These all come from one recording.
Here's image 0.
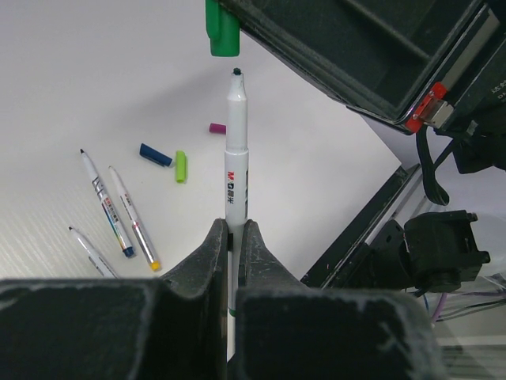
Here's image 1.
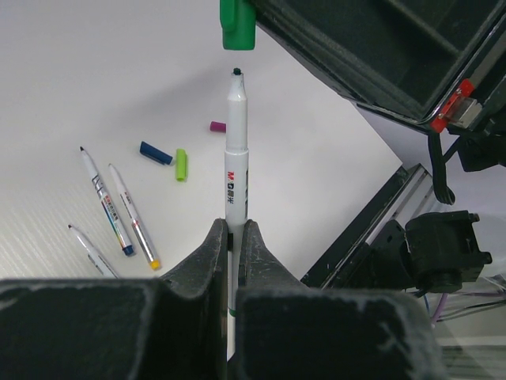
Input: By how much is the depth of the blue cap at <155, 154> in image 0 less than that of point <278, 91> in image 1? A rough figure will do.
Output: 16 cm
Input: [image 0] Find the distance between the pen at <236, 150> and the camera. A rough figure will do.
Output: ~12 cm
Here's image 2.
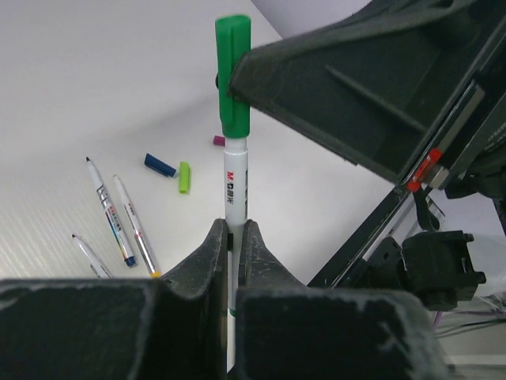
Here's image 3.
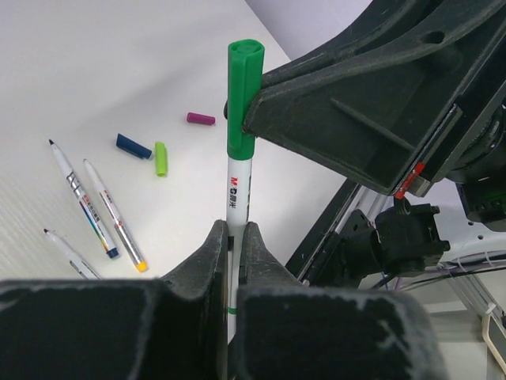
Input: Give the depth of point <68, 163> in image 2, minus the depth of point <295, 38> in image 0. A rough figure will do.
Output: 23 cm
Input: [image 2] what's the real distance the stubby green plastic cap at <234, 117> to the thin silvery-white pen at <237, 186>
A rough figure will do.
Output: ~3 cm
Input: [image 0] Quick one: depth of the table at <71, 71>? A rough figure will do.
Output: ~39 cm
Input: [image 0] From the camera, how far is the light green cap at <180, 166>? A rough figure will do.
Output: ~39 cm
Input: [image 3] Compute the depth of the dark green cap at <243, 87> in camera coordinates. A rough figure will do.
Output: ~10 cm
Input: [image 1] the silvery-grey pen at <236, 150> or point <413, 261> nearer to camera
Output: The silvery-grey pen at <236, 150>
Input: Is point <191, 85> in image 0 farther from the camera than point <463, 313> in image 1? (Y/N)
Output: N
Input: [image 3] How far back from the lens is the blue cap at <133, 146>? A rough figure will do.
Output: ~35 cm
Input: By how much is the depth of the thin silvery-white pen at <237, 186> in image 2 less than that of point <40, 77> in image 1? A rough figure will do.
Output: 23 cm
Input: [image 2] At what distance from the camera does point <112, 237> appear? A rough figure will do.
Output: ~33 cm
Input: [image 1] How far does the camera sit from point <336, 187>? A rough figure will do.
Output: ~51 cm
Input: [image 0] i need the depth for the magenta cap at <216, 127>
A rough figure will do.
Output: ~44 cm
